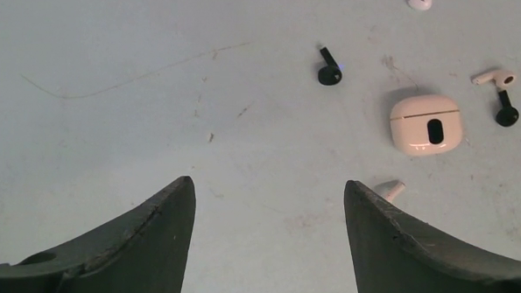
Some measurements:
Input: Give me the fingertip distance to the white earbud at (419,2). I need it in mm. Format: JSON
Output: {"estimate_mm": 231}
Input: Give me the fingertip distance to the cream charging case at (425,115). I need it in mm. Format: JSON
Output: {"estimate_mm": 175}
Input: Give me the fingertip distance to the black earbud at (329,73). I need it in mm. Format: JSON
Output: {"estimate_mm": 160}
